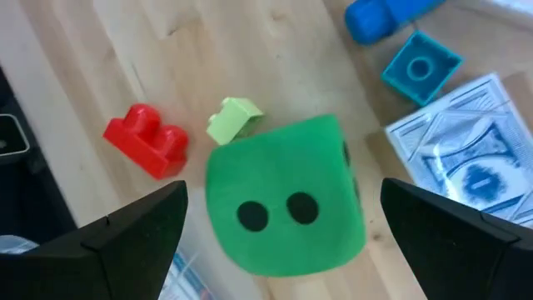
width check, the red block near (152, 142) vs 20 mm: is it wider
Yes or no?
yes
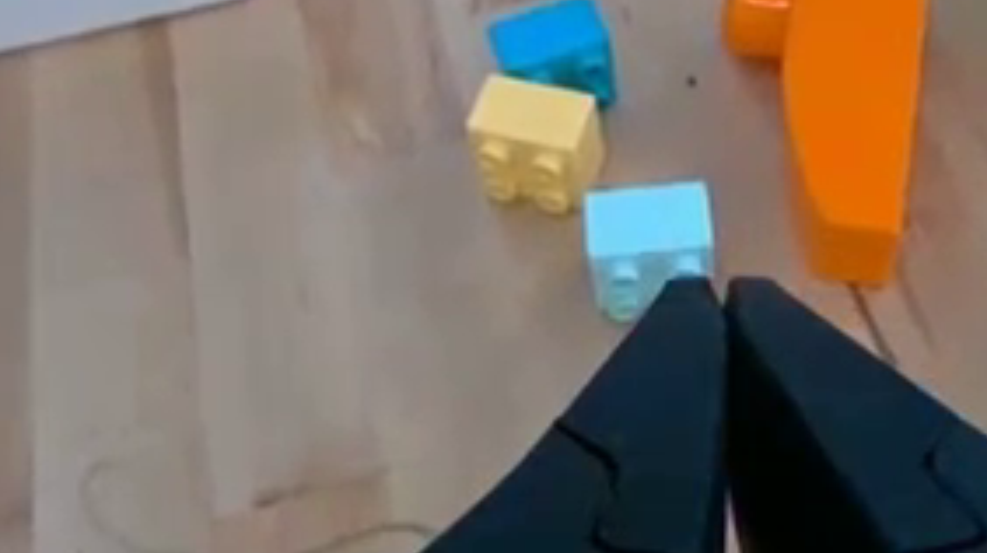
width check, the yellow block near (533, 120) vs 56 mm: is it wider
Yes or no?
no
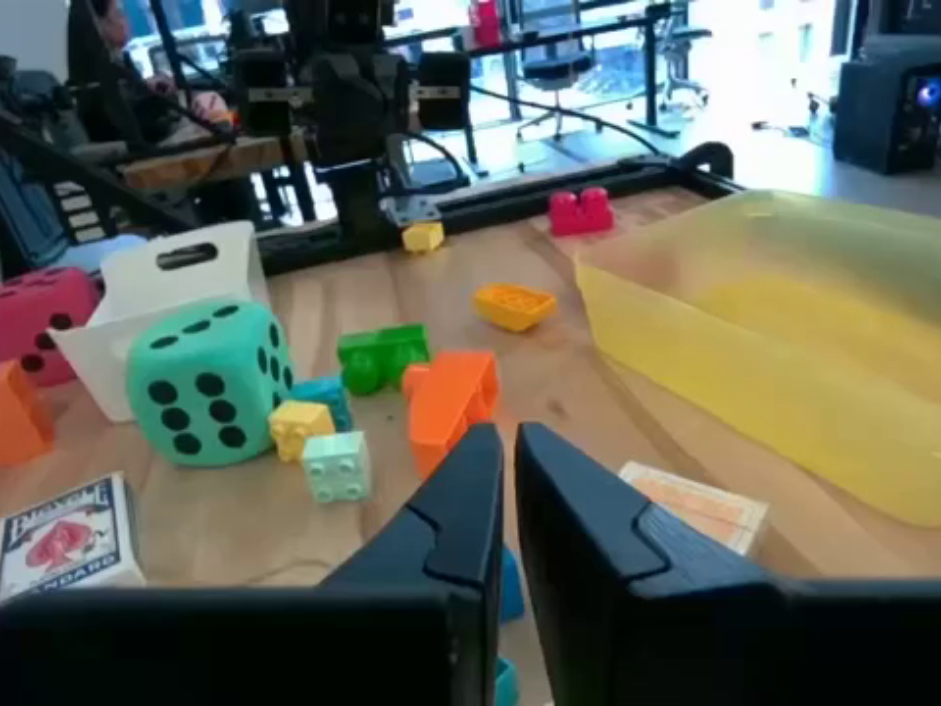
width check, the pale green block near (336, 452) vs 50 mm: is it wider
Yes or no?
no
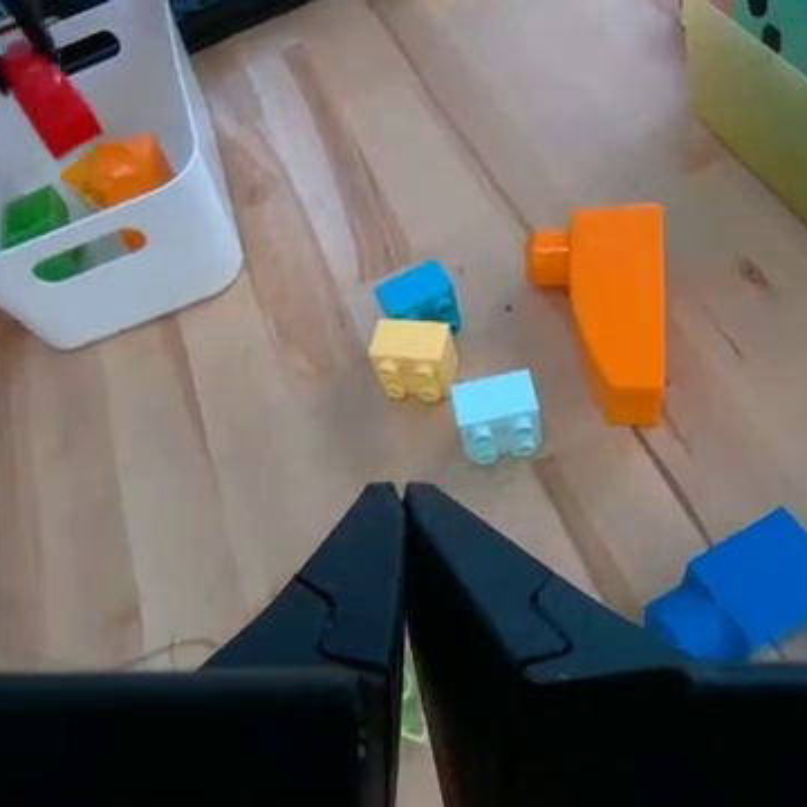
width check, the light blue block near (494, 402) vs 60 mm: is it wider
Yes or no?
no
